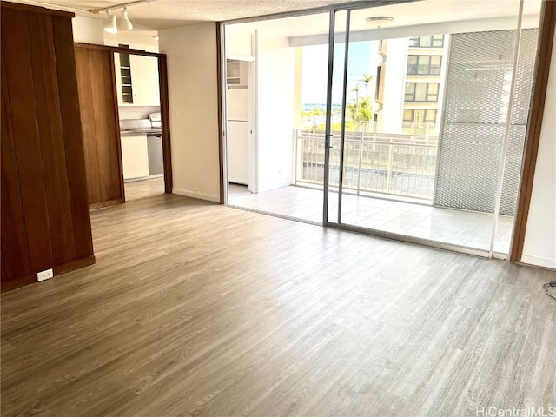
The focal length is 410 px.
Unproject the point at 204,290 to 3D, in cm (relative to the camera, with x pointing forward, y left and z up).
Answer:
(323, 58, -65)

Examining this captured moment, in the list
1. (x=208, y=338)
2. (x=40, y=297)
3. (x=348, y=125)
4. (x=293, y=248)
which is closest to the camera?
(x=208, y=338)

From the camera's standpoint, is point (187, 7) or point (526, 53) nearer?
point (526, 53)

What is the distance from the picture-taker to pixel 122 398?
204 centimetres

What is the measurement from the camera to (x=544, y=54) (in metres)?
3.41

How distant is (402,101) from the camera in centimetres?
520

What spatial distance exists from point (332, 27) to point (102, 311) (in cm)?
368

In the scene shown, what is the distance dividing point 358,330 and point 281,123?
4906mm

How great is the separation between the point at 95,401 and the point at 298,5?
411 centimetres

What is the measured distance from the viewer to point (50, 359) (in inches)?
92.4

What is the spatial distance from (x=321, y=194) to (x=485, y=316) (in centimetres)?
407

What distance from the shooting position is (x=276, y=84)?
267 inches

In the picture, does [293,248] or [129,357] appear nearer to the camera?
[129,357]

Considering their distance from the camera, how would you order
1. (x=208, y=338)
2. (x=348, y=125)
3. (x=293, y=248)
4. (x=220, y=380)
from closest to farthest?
1. (x=220, y=380)
2. (x=208, y=338)
3. (x=293, y=248)
4. (x=348, y=125)

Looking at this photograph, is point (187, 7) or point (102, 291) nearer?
point (102, 291)

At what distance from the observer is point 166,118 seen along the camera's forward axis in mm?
6457

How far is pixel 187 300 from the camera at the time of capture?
3070 mm

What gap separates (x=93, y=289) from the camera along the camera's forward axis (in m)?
3.25

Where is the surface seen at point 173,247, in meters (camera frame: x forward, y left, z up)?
(4.21, 1.07, -0.40)

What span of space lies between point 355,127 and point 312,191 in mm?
1735

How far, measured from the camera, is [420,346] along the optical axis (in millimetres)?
2500

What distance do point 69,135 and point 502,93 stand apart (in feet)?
13.8

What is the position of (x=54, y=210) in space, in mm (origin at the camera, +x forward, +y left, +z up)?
(3414, 1859, -18)
